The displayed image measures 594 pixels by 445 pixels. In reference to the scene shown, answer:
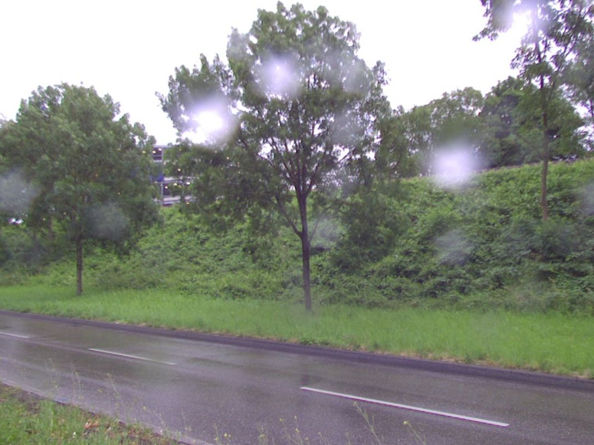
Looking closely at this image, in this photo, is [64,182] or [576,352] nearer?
[576,352]

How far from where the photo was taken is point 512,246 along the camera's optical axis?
64.6ft

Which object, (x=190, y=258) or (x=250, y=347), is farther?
(x=190, y=258)

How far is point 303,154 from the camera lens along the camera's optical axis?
17.5m

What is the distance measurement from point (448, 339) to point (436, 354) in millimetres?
545

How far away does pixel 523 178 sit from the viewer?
79.1 ft

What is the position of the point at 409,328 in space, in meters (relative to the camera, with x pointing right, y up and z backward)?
(2.71, -2.50, -13.46)

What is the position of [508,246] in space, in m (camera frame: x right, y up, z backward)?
(7.43, -0.84, -19.67)

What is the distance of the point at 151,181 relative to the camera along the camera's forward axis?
89.8 feet

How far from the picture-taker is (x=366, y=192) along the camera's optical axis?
58.3 ft

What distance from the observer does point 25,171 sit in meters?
25.2

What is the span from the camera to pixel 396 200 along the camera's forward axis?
14.9 meters

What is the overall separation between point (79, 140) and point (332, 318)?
14954 millimetres

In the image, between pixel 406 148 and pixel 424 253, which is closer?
pixel 406 148

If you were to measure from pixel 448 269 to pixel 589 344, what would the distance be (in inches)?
425

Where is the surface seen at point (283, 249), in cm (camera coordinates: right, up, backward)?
(-58, -115, -2456)

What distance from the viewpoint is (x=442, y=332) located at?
12458mm

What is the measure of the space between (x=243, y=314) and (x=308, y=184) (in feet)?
15.2

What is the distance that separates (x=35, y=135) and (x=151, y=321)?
12.9 m

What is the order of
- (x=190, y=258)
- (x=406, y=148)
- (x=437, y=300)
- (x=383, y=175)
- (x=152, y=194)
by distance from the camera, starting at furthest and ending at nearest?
1. (x=190, y=258)
2. (x=152, y=194)
3. (x=437, y=300)
4. (x=406, y=148)
5. (x=383, y=175)

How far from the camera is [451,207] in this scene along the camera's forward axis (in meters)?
24.2

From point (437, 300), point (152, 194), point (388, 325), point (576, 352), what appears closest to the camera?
point (576, 352)

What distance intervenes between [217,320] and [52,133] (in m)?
16.1
